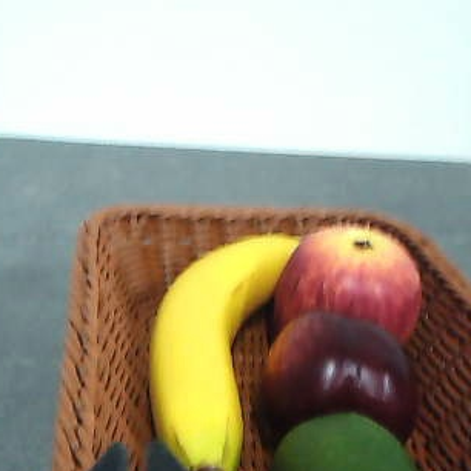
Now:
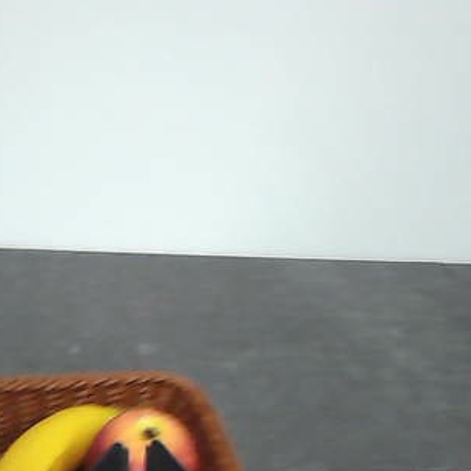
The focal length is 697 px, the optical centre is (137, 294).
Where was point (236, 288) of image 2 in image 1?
[430, 185]
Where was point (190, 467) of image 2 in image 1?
[413, 286]
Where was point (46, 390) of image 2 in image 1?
[227, 220]
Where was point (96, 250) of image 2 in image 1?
[264, 150]
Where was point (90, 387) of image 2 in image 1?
[277, 220]
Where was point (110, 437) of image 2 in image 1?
[314, 246]
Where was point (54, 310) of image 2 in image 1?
[222, 194]
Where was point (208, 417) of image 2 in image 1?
[431, 249]
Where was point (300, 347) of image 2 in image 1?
out of view
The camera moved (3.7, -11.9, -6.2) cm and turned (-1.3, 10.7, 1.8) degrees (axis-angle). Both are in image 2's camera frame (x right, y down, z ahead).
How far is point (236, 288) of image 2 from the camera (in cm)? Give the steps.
In image 1: (430, 185)
Lens distortion: small
Corrected for the turn = (430, 185) rotated by (1.3, -10.7, -1.8) degrees = (284, 169)
Disparity in y = 169 - 288 = -119 px
Pixels from centre = 169 - 294 = -125 px
Depth = (focal length × move down - pixels from centre × move ahead) / disparity = (697 × (-11.9) - (-125) × (-6.2)) / (-119) = (-8294.3 - 775) / (-119) = -9069.3 / (-119) = 76.2 cm
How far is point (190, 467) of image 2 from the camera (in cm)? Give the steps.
In image 1: (413, 286)
Lens distortion: small
Corrected for the turn = (413, 286) rotated by (1.3, -10.7, -1.8) degrees = (271, 265)
Disparity in y = 265 - 467 = -202 px
Pixels from centre = 265 - 294 = -29 px
Depth = (focal length × move down - pixels from centre × move ahead) / disparity = (697 × (-11.9) - (-29) × (-6.2)) / (-202) = (-8294.3 - 179.8) / (-202) = -8474.1 / (-202) = 42.0 cm
